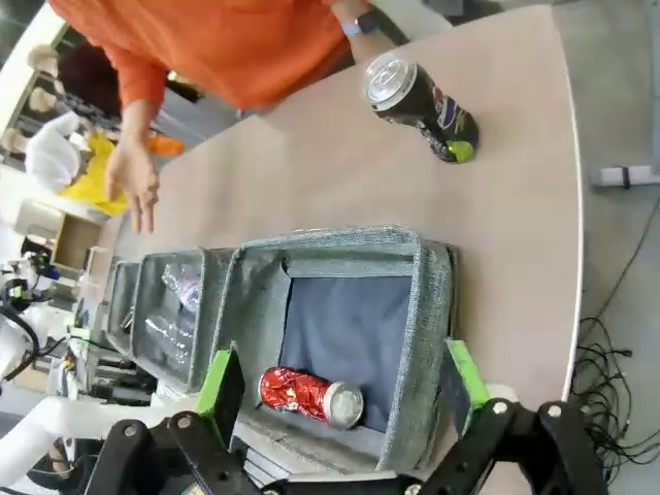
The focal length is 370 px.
How far away from the viewer does point (x=484, y=105) sit, in centimeters?
about 36.1 cm

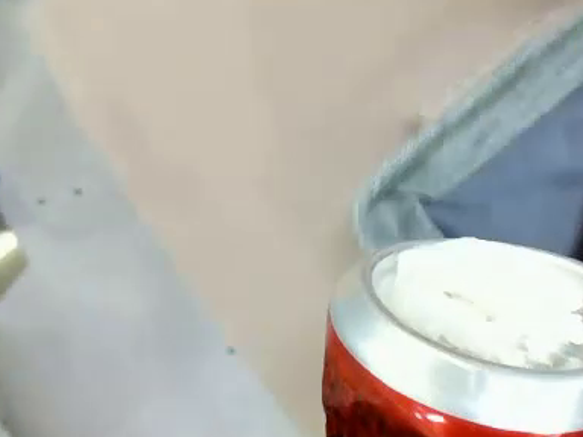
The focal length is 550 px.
How far away from the viewer does point (x=255, y=138) sit, in centimeters?
about 40.0 cm

